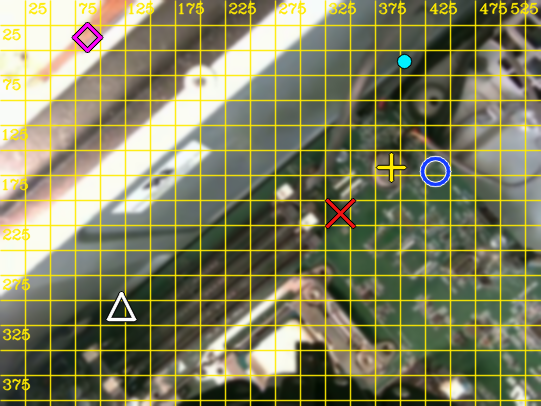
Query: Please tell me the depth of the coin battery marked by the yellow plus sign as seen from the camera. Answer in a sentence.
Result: That's 7.5 inches.
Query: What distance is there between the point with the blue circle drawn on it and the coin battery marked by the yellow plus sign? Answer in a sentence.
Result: It comes to 1.1 inches.
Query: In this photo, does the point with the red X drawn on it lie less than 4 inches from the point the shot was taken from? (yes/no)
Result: no
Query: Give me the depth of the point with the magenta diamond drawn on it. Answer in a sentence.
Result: That's 9.0 inches.
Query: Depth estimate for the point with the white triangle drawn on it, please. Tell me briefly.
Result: Maybe 8.1 inches.
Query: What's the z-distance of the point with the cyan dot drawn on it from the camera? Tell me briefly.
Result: 7.6 inches or so.
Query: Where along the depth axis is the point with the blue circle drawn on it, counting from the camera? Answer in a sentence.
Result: Its depth is about 7.6 inches.
